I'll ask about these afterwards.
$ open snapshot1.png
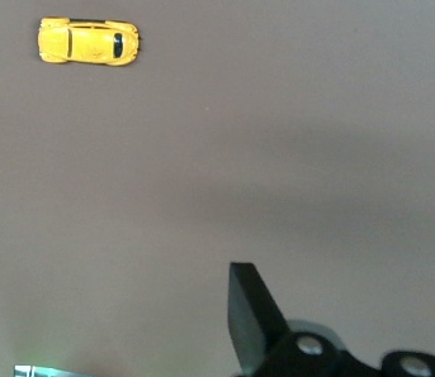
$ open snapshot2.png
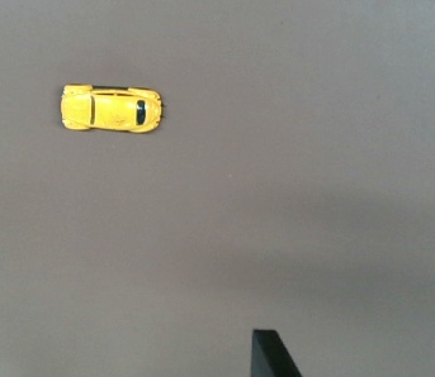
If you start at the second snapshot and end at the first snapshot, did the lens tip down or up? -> down
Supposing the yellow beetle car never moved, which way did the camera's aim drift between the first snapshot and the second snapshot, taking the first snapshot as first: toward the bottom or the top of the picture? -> the top
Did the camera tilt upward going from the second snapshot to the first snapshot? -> no
